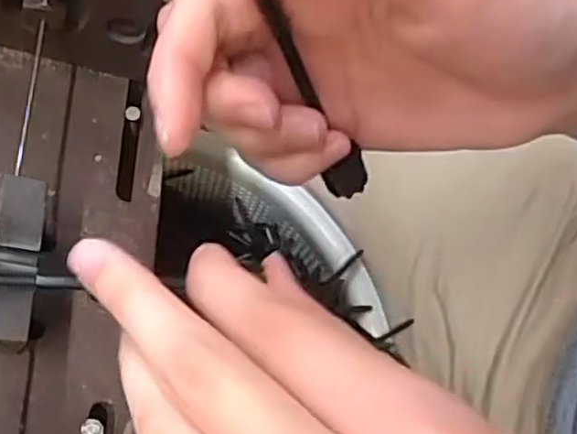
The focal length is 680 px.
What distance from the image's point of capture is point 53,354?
0.212 meters

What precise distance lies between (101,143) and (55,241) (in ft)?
0.137

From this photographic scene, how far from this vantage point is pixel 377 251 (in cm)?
45.6

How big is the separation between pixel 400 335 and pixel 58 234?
268mm

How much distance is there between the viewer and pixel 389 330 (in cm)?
44.1

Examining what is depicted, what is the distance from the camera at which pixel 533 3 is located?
6.98 inches

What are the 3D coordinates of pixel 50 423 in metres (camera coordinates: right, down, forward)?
(-0.077, 0.067, 0.206)

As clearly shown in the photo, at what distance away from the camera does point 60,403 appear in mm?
210

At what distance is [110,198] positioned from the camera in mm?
238

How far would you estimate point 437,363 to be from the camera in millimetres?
428

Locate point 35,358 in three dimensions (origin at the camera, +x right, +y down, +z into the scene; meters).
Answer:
(-0.083, 0.046, 0.209)

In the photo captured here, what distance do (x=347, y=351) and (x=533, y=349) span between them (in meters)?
0.303

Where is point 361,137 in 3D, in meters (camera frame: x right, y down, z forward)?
(0.023, -0.025, 0.231)

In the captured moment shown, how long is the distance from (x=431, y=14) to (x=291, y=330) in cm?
8.7

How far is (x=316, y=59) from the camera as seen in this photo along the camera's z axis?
0.683 feet

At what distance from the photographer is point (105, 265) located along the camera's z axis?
6.39 inches
